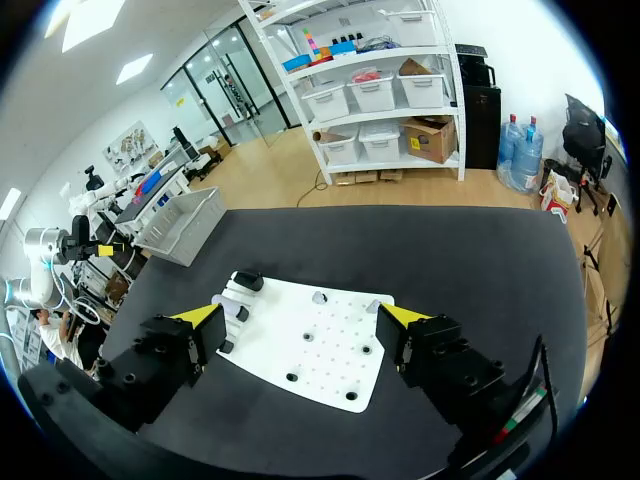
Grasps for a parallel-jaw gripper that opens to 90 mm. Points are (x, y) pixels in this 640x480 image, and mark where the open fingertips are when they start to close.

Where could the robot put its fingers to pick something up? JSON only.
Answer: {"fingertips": [[237, 291], [272, 279]]}

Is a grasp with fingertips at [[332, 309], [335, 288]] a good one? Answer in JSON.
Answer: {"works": false, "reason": "misses"}

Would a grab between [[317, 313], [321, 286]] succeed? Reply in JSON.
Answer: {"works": true}

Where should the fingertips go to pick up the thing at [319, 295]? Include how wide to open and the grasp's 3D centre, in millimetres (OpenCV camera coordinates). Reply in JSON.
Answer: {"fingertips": [[319, 309], [321, 289]], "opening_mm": 33, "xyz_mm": [18, 94, 290]}

